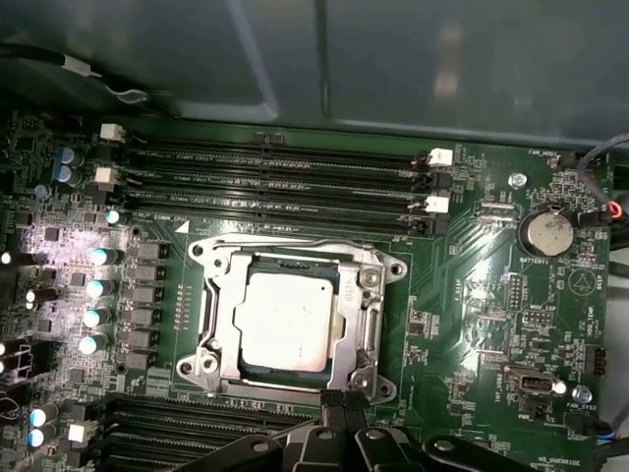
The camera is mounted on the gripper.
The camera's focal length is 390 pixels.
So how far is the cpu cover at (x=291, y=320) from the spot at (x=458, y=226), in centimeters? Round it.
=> approx. 9 centimeters
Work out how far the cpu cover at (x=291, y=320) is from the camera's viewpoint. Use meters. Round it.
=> approx. 0.17 meters
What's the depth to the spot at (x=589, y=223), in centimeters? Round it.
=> approx. 17 centimeters
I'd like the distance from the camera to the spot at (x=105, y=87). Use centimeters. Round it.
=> approx. 17 centimeters
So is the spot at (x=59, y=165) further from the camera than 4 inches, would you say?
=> yes
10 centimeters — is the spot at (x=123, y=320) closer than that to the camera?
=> no
